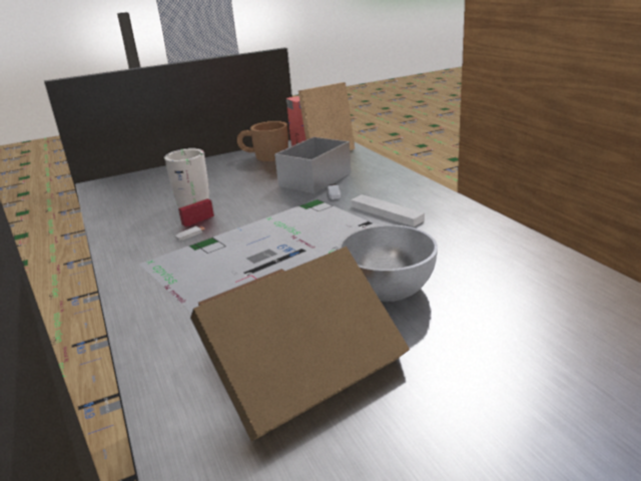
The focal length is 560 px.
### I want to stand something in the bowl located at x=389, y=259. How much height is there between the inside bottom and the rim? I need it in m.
0.05 meters.

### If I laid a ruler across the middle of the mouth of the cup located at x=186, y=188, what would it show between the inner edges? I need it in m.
0.05 meters.

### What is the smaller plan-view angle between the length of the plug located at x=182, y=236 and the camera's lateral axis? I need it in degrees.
43°.

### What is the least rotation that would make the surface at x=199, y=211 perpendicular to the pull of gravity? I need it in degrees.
90°.

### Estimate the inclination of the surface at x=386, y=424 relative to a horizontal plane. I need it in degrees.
0°.

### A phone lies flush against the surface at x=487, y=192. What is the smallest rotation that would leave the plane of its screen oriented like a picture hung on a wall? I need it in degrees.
0°.

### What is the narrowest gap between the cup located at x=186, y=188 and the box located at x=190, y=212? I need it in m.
0.03 meters.

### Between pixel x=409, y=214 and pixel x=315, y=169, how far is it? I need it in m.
0.19 meters.

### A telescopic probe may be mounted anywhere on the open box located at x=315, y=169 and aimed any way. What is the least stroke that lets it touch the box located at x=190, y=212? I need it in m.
0.14 meters.

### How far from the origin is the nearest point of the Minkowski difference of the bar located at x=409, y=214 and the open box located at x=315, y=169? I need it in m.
0.09 meters.

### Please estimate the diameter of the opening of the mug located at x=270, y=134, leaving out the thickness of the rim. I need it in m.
0.06 meters.

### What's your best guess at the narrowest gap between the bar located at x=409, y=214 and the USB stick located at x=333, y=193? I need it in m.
0.04 meters.

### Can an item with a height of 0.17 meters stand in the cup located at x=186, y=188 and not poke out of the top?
No.

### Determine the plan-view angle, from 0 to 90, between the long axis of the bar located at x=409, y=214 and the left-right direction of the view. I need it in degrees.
46°.

